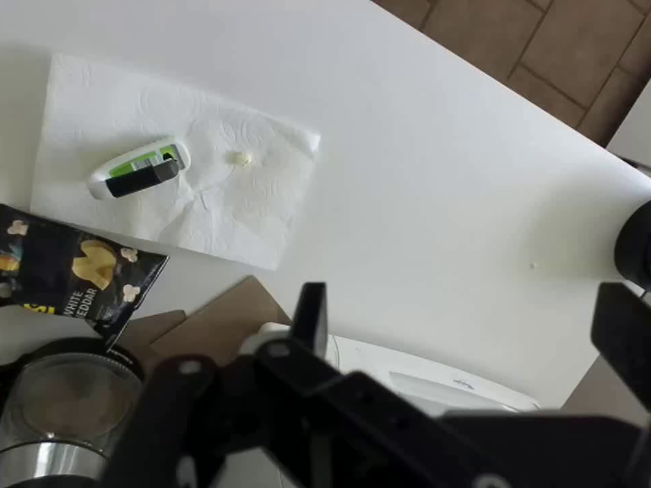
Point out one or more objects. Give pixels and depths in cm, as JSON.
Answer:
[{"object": "white paper towel", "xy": [279, 202], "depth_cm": 61.6}, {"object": "white-and-green brush", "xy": [136, 169], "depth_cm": 52.3}, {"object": "black packet", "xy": [56, 270], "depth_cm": 55.3}]

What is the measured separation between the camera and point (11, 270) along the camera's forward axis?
1.752 feet

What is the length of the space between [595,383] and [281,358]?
1437 mm

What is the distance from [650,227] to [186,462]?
0.822 meters

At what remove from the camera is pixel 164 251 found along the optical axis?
61.6 centimetres

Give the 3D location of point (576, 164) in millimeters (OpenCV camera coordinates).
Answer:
(360, -114, 687)

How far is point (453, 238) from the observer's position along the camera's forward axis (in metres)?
0.696

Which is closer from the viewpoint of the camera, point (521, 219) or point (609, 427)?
point (609, 427)

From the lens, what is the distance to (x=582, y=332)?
82.8cm

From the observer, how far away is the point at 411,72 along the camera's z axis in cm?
58.8

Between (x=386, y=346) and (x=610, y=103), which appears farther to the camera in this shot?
(x=610, y=103)

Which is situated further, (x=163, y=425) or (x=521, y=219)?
(x=521, y=219)

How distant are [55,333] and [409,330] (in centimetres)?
46.8

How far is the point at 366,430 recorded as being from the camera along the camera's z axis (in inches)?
3.25

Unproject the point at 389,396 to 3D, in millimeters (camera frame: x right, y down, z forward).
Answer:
(12, 28, 91)

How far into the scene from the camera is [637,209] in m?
0.744

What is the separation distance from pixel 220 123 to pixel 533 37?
1.303 metres

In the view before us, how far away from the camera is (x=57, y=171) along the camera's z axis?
54.9 cm
